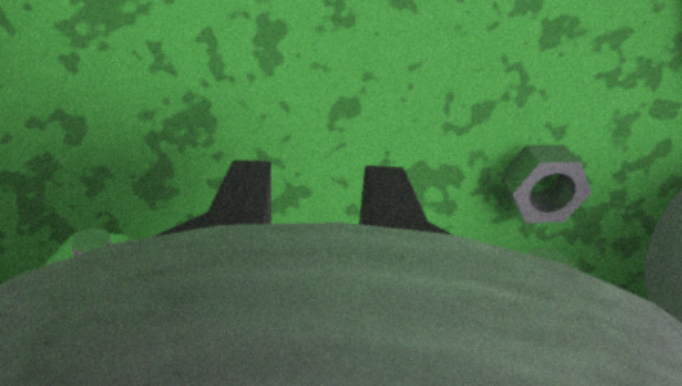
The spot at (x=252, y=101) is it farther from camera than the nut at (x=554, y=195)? no
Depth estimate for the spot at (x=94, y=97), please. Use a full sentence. The estimated depth of the spot at (x=94, y=97) from the camera is 13.1 centimeters.
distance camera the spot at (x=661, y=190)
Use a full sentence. The estimated depth of the spot at (x=661, y=190) from the camera is 16.5 centimeters.
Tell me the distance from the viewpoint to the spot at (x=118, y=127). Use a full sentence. The spot at (x=118, y=127) lies at roughly 13.5 centimeters from the camera.
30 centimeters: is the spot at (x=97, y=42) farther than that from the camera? no
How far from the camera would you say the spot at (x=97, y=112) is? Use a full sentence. The spot at (x=97, y=112) is at a depth of 13.3 centimeters.
